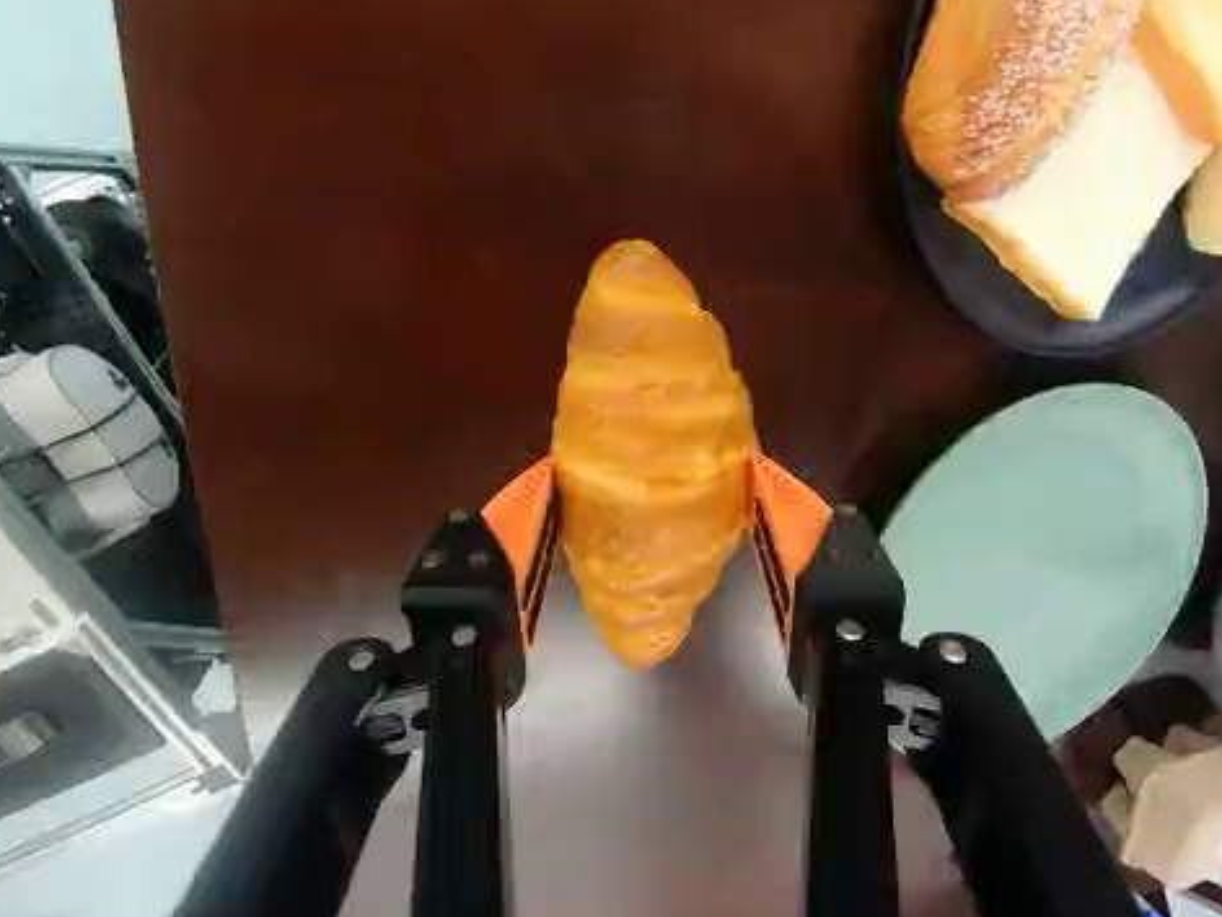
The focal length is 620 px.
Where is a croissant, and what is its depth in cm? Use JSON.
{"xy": [656, 433], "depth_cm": 17.0}
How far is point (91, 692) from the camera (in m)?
0.479
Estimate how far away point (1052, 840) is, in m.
0.088
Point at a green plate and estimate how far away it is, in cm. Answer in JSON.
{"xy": [1047, 542], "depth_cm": 38.6}
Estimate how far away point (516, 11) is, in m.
0.232
